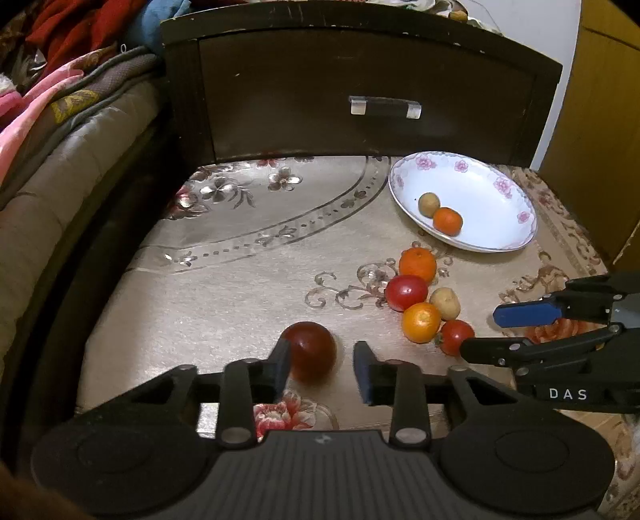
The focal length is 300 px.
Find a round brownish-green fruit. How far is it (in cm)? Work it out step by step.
Position in the image: (314, 351)
Opposite edges: (303, 321), (318, 381)
Apparent size = sqrt((318 - 303)^2 + (381 - 321)^2) = 62 px
Real size: about 4.1 cm
Depth = focal length * real size / apparent size = 300 * 4.1 / 62 = 19.8 cm
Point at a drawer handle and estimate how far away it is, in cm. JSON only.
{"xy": [363, 105], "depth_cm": 31.4}
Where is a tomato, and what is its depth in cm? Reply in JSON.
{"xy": [405, 289], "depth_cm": 22.8}
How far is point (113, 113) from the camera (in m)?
0.212
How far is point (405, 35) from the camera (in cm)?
25.4
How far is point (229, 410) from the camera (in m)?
0.070
